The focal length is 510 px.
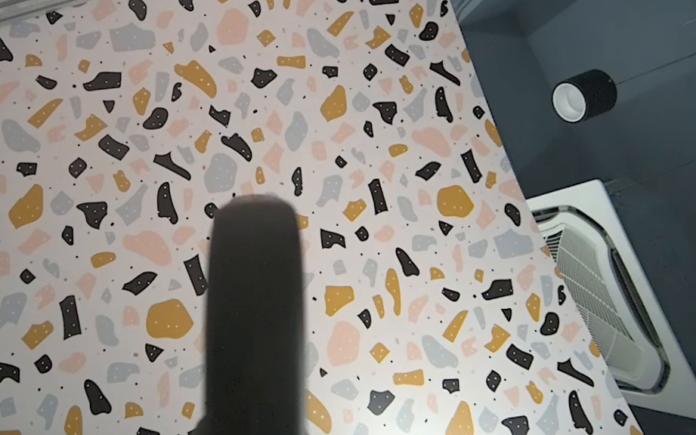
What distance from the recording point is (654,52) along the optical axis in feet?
9.38

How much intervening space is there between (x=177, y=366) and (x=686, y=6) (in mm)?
2862

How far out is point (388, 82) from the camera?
0.89 meters

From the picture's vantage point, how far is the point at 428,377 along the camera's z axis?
84.8 centimetres

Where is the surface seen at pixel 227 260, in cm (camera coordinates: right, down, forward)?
(-1.5, 0.5, 6.2)

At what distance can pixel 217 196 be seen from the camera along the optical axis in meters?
0.76

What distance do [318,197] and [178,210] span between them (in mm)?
223

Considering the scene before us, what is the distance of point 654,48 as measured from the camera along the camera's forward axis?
2.85 metres

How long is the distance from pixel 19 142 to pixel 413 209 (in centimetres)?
62.6

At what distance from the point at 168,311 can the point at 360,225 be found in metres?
0.33

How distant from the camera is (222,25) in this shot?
784 mm

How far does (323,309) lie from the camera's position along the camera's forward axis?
2.636 ft

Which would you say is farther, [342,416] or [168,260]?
[342,416]

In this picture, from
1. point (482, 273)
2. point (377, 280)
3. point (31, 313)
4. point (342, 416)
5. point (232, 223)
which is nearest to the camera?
point (232, 223)

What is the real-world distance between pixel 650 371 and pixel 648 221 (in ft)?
1.98

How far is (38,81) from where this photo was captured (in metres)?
0.68

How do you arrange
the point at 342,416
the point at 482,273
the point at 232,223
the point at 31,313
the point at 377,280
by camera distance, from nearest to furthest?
1. the point at 232,223
2. the point at 31,313
3. the point at 342,416
4. the point at 377,280
5. the point at 482,273

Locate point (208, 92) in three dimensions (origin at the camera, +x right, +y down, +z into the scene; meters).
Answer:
(-0.225, -0.185, 0.771)

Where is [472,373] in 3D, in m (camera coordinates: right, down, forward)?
(0.179, 0.221, 0.876)

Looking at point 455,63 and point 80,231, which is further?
point 455,63

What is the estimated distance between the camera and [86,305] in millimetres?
673

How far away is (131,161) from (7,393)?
336mm

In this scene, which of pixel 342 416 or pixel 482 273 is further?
pixel 482 273
